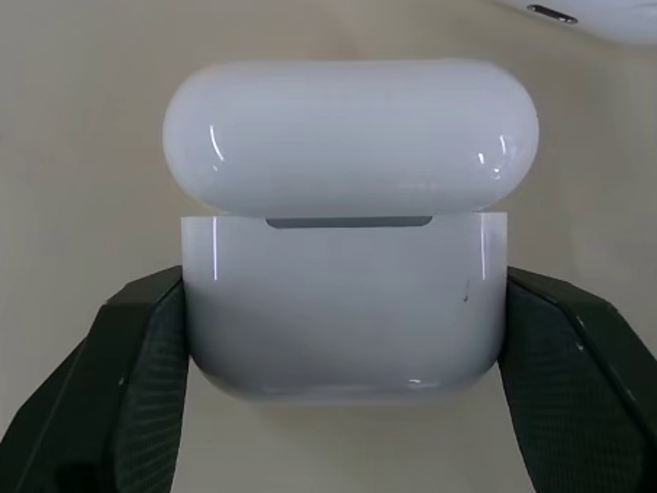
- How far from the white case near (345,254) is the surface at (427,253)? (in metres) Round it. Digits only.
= 0.01
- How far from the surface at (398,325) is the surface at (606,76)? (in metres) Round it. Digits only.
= 0.07
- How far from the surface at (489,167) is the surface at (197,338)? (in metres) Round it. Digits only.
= 0.05
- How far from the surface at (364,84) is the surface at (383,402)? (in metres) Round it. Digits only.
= 0.05
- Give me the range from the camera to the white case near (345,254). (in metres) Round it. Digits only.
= 0.08
